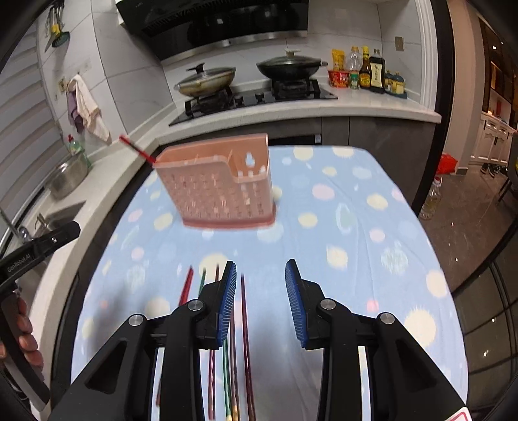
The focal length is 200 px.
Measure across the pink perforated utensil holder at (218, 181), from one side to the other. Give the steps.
Physical size ≈ 15.7 cm
Edge pixels: (209, 140), (218, 228)
Apparent size = √((218 − 209)² + (228 − 140)²) = 88 px
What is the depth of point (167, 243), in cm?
35.9
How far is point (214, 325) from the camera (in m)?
0.070
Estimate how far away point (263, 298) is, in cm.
26.2
